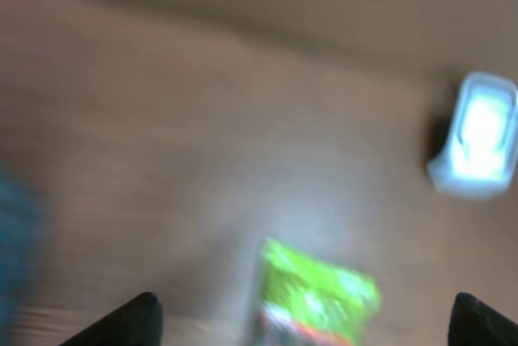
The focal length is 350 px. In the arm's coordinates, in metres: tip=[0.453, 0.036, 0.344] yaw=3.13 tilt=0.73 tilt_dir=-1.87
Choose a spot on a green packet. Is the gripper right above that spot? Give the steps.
Green packet: pixel (321, 296)
Going straight down, the gripper lands at: (227, 281)
Error right in the image: about 0.116 m
Error up in the image: about -0.019 m
Image right, in the arm's axes = (cos(yaw), sin(yaw)) = (cos(3.13), sin(3.13)) = (-1.000, 0.012)
Image up, in the arm's axes = (-sin(yaw), cos(yaw)) = (-0.012, -1.000)
Move = error right * image right + error up * image up = 0.116 * (-1.000, 0.012) + (-0.019) * (-0.012, -1.000) = (-0.116, 0.020) m
Target = tip + move = (0.453, 0.036) + (-0.116, 0.020) = (0.337, 0.056) m
Length of the move = sqrt((-0.116)^2 + 0.020^2) = 0.118 m
Lined up (within 0.02 m)? 0.118 >= 0.02, so no
